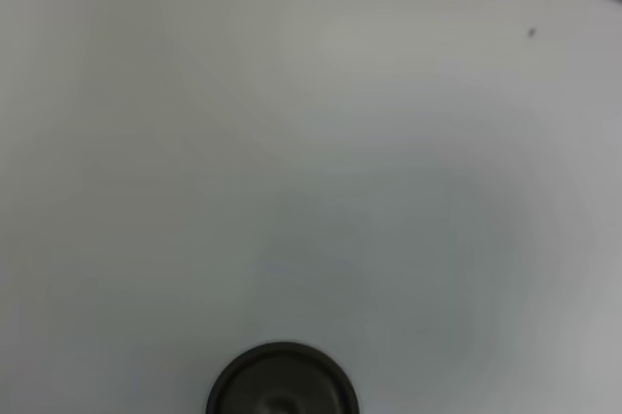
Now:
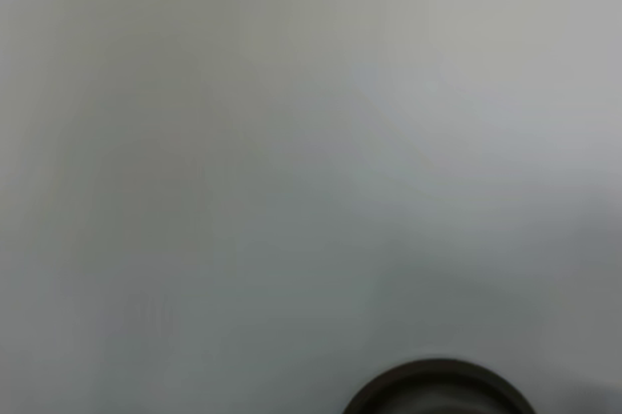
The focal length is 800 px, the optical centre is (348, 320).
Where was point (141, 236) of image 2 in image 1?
[91, 245]
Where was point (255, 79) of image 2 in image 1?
[180, 147]
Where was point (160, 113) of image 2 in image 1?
[113, 164]
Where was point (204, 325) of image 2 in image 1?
[130, 309]
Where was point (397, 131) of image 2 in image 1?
[274, 191]
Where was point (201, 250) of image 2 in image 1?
[133, 258]
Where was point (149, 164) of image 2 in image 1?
[102, 197]
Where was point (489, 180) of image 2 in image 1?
[333, 228]
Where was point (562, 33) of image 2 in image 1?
[387, 139]
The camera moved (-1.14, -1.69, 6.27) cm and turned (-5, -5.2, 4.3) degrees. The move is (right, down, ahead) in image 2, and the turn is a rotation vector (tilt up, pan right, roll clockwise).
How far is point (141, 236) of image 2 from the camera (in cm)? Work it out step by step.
In image 1: (91, 245)
Lens distortion: small
Corrected for the turn = (91, 245) rotated by (5, 5.2, -4.3) degrees = (159, 193)
Disparity in y = 193 − 236 = -43 px
Pixels from centre = 193 − 320 = -127 px
Depth = (focal length × move down − pixels from centre × move ahead) / disparity = (800 × (-1.69) − (-127) × 6.27) / (-43) = (-1352 − (-796.29)) / (-43) = -555.71 / (-43) = 12.9 cm
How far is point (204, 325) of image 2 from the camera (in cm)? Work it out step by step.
In image 1: (130, 309)
Lens distortion: small
Corrected for the turn = (130, 309) rotated by (5, 5.2, -4.3) degrees = (203, 253)
Disparity in y = 253 − 325 = -72 px
Pixels from centre = 253 − 320 = -67 px
Depth = (focal length × move down − pixels from centre × move ahead) / disparity = (800 × (-1.69) − (-67) × 6.27) / (-72) = (-1352 − (-420.09)) / (-72) = -931.91 / (-72) = 12.9 cm
